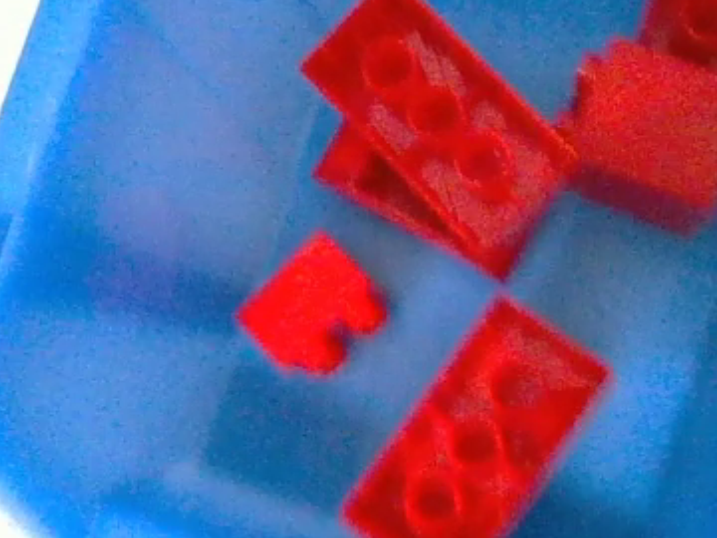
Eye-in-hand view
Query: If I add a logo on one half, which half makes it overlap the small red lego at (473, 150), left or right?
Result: right
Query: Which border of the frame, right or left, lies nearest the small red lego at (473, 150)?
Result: right
